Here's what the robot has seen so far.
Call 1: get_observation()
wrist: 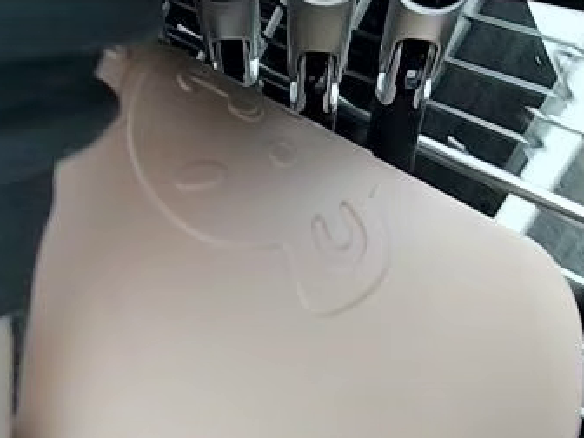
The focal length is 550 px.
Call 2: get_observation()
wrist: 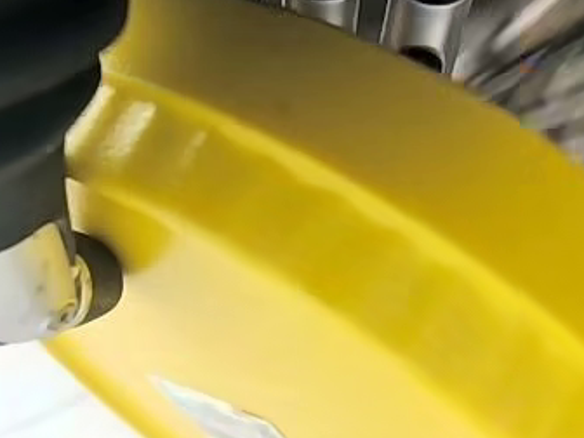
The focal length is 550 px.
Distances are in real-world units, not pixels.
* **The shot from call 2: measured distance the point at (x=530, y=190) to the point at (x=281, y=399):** 6.3 cm
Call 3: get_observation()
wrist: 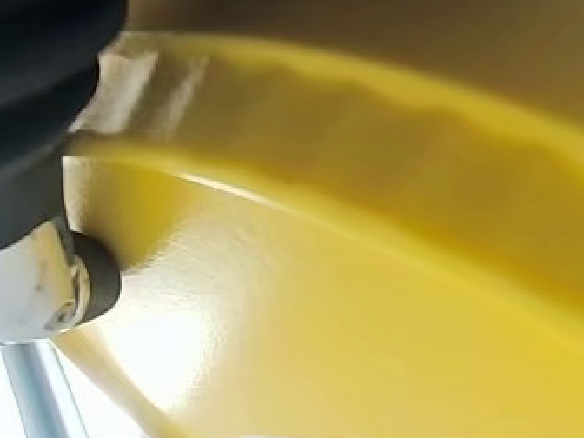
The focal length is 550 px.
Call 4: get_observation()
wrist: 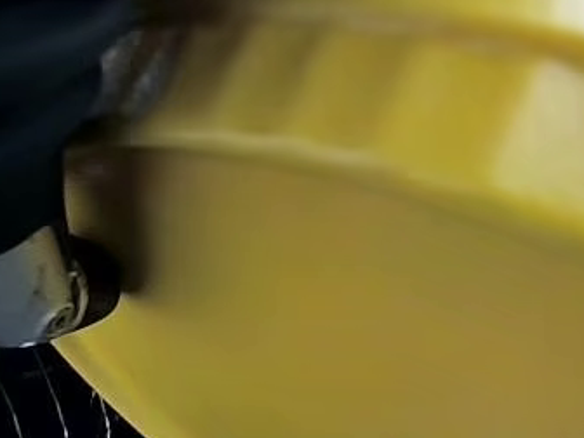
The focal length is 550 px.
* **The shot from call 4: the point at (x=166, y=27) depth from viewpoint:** 7.5 cm
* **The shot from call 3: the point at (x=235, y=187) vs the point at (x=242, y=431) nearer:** the point at (x=235, y=187)
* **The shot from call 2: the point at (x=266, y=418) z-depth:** 12.7 cm
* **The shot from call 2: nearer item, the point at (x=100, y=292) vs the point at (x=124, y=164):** the point at (x=124, y=164)
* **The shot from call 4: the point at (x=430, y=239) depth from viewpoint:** 9.0 cm
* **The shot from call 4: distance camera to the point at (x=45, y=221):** 8.1 cm
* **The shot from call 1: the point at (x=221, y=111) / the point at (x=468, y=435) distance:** 7.4 cm
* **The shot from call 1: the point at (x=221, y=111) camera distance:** 9.4 cm
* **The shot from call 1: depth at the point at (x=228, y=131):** 9.2 cm
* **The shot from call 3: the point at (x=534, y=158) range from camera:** 5.5 cm
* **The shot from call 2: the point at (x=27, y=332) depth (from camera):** 9.2 cm
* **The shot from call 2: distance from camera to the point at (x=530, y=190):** 7.5 cm
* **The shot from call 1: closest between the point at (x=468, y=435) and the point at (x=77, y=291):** the point at (x=77, y=291)
